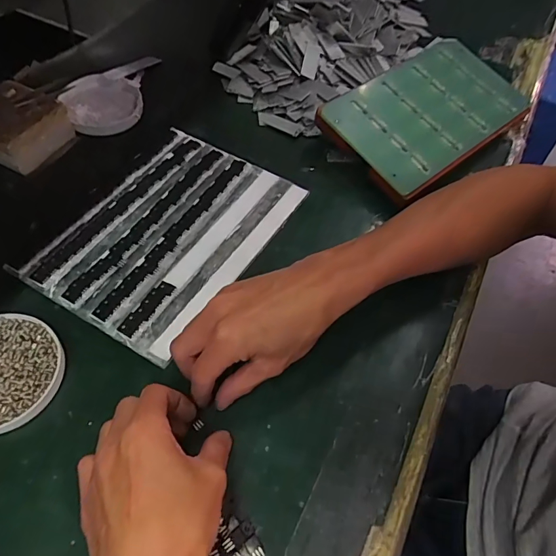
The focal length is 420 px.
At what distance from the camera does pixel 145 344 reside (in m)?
0.36

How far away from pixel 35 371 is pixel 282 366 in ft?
0.66

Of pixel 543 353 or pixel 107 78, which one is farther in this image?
pixel 543 353

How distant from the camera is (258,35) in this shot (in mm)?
615

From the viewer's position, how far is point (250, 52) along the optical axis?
0.59 meters

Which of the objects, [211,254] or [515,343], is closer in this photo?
[211,254]

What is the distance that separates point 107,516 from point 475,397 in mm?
465

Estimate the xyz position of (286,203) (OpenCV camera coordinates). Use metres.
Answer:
(0.009, -0.078, 0.447)

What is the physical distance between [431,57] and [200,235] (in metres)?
0.37

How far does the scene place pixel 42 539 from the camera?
27.9cm

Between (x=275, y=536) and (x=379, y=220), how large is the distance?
31.4 cm

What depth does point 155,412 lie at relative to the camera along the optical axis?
0.26m

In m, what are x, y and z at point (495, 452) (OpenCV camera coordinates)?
(0.239, 0.192, 0.459)

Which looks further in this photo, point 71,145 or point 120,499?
point 71,145

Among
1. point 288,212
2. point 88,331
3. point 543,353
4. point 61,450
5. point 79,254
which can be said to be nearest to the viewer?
point 61,450

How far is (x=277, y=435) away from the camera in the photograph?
324mm

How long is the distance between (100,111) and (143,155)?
11.1 cm

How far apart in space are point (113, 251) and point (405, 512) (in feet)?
1.10

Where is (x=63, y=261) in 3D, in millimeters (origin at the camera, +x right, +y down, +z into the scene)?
(-201, -15, 390)

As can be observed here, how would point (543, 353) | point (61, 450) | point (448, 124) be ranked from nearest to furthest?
point (61, 450)
point (448, 124)
point (543, 353)

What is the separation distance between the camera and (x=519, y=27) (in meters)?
1.05

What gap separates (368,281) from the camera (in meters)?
0.32

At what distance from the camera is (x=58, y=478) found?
300 millimetres
